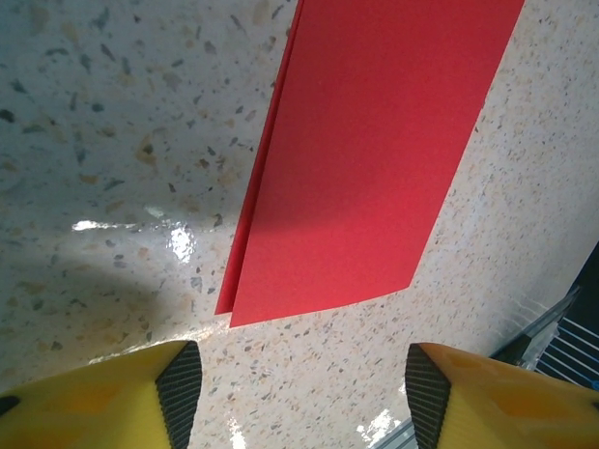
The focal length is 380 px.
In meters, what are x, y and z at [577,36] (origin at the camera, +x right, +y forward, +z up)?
(0.132, 0.177, 0.090)

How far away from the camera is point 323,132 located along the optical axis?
0.335ft

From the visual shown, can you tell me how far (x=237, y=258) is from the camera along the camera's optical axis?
0.339 ft

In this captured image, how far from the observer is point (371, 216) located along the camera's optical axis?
0.134m

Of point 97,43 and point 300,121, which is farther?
point 300,121

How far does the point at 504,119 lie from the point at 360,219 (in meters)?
0.093

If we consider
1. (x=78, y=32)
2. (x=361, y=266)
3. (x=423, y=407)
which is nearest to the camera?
(x=78, y=32)

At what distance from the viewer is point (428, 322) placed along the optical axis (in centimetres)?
22.4

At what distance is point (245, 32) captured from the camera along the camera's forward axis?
77 mm

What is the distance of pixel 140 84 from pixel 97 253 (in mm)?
36

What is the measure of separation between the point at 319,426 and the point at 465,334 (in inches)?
6.11

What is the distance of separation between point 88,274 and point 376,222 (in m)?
0.094

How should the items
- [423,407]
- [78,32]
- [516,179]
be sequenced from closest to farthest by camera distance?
[78,32] → [423,407] → [516,179]

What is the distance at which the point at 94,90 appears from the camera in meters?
0.064

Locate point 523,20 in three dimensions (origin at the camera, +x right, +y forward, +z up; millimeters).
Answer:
(85, 141, 77)

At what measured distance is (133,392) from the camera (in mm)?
65

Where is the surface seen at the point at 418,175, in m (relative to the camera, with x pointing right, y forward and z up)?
(0.044, 0.138, 0.018)

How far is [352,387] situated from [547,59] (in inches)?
7.18

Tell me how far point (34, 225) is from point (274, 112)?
5.5 centimetres

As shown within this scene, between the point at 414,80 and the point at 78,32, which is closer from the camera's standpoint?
the point at 78,32

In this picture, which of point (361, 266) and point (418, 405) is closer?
point (418, 405)

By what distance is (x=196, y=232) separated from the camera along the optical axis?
0.091m

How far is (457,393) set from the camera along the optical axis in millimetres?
66
